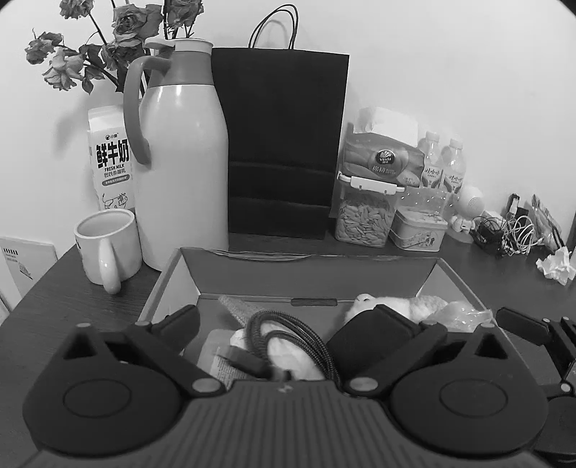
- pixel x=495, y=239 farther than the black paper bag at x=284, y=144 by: 10.4cm.
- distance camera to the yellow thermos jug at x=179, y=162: 28.9cm.
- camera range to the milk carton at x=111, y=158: 35.6cm.
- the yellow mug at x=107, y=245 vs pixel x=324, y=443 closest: Pixel x=324, y=443.
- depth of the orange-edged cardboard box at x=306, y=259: 29.8cm.
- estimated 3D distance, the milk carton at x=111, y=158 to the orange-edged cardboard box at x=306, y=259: 34.8cm.
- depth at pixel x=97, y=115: 32.6cm.
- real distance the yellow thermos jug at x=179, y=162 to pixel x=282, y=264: 16.8cm.
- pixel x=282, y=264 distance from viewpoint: 29.9cm.
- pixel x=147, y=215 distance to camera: 31.5cm.
